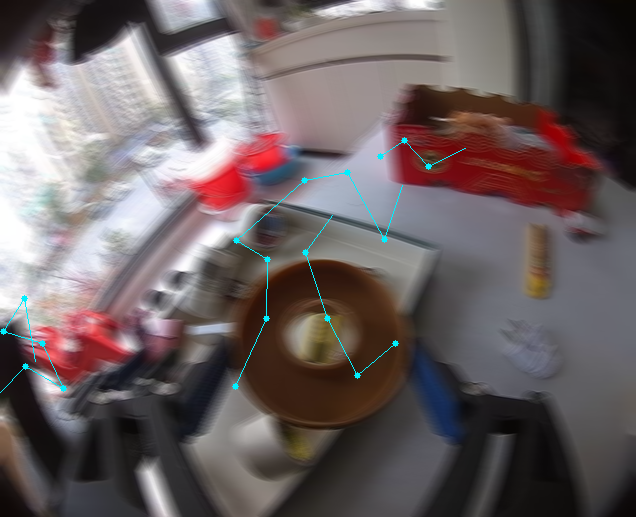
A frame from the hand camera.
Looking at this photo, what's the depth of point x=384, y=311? ~11.4 cm.
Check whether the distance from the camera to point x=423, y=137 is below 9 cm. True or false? False.
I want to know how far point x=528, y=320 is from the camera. ~15.7 cm.
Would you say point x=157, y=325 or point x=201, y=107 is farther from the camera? Point x=201, y=107.
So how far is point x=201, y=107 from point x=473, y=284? ~162.9 cm.
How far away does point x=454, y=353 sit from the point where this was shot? ~16.7 cm.
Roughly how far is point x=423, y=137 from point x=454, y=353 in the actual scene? ~22.9 cm.
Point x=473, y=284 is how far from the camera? ~19.5 cm.
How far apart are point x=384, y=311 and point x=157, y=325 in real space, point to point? ~18.6 cm.
